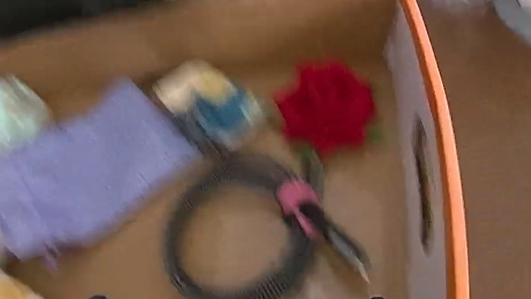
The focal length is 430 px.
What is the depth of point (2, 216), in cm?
23.5
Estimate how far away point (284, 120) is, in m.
0.241
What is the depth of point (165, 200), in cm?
26.1
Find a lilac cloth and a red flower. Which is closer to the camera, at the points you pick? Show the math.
Lilac cloth: pixel (60, 189), depth ≈ 26.5 cm
Red flower: pixel (329, 112), depth ≈ 22.8 cm
Comparison: 22.8 < 26.5
Closer: red flower
